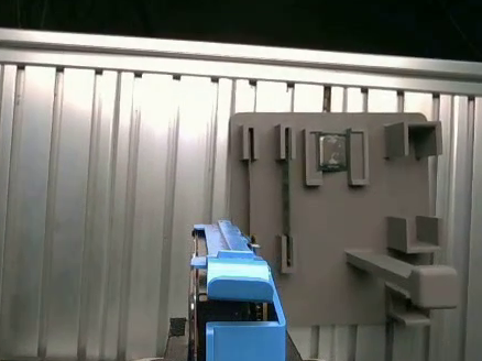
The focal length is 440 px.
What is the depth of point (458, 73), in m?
0.47
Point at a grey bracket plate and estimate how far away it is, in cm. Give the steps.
Location: (333, 209)
Opposite edges: (330, 113), (330, 324)
Span in pixels = 324 - 113 = 211 px
Real span ≈ 21.7 cm
Distance = focal length * real span / span in pixels = 440 * 21.7 / 211 = 45.3 cm
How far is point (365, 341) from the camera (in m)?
0.45
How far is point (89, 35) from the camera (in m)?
0.45
